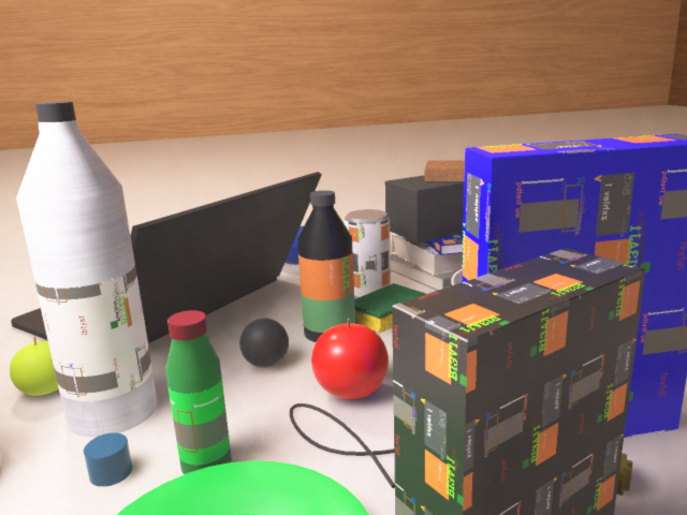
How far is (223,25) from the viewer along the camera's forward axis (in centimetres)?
274.8

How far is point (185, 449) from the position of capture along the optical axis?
50.7 centimetres

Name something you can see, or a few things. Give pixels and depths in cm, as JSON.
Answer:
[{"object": "bottle", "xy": [325, 268], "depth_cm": 71.4}, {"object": "can", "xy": [369, 249], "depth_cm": 84.6}, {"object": "ball", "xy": [264, 342], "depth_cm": 66.5}]

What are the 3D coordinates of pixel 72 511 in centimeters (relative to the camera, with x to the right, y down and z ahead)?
(-21.9, 20.5, 48.4)

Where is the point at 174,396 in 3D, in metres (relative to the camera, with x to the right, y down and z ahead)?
(-0.139, 0.115, 0.493)

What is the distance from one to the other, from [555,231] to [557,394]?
0.166 m

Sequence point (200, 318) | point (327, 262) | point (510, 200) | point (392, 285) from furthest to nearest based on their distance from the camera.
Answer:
point (392, 285)
point (327, 262)
point (200, 318)
point (510, 200)

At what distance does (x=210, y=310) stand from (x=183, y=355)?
14.65 inches

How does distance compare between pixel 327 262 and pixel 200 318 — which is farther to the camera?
pixel 327 262

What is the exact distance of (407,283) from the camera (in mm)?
929

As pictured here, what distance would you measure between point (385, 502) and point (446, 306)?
0.768 ft

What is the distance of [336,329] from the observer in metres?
0.614

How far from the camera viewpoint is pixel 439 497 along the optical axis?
0.324 metres

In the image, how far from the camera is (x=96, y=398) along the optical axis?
0.566 metres

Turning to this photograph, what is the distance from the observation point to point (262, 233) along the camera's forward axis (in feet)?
2.717

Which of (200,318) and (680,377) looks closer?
(200,318)

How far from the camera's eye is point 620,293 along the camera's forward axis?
1.144ft

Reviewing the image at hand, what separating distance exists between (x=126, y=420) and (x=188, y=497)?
0.475 feet
